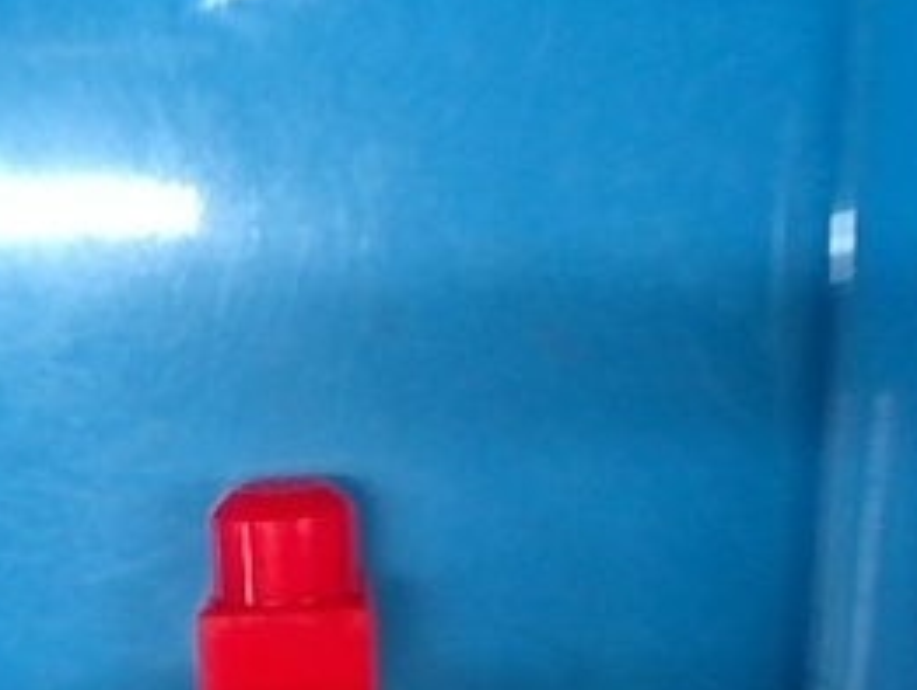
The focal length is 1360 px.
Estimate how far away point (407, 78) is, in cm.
25.4
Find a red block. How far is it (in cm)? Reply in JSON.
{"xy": [285, 628], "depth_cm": 24.2}
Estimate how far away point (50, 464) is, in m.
0.267
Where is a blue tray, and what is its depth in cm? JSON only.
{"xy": [99, 89], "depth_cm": 25.5}
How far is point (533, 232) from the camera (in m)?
0.258
